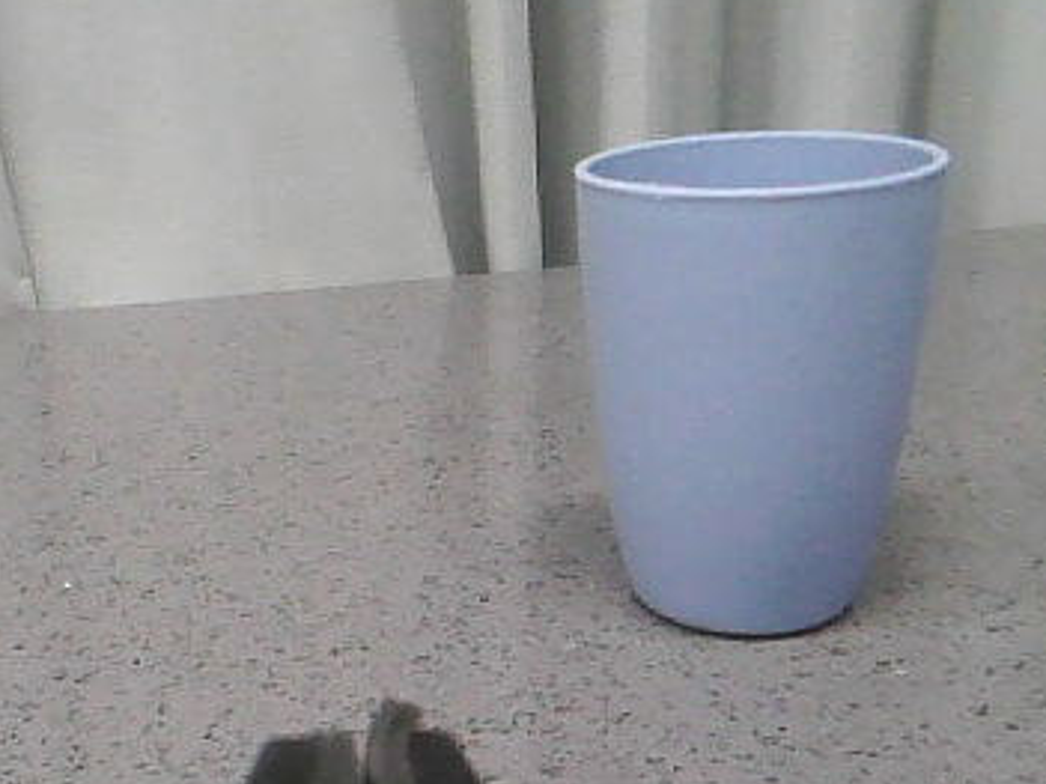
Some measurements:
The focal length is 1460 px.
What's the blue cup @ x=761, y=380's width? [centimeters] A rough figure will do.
7 centimeters
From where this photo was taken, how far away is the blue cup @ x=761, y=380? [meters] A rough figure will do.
0.30 meters
